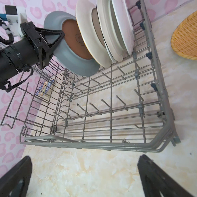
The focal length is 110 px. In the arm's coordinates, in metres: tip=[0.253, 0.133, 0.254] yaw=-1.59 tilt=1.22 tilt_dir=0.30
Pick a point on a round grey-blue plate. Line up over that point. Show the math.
Round grey-blue plate: pixel (72, 62)
Spot straight below the gripper: (155, 175)
Offset right in the image ≈ -0.084 m
Offset up in the image ≈ 0.251 m
Image right, in the arm's axes = (cos(yaw), sin(yaw)) = (cos(-1.59), sin(-1.59)) = (-0.019, -1.000)
Image up, in the arm's axes = (-sin(yaw), cos(yaw)) = (1.000, -0.019)
Move = offset right · image right + offset up · image up = -0.084 · (-0.019, -1.000) + 0.251 · (1.000, -0.019) = (0.253, 0.079) m
Goal = tip + move = (0.253, 0.133) + (0.253, 0.079) = (0.506, 0.212) m
Length of the move = √(0.253² + 0.079²) = 0.265 m
Lined up to begin with (within 0.02 m)? 0.265 ≥ 0.02, so no
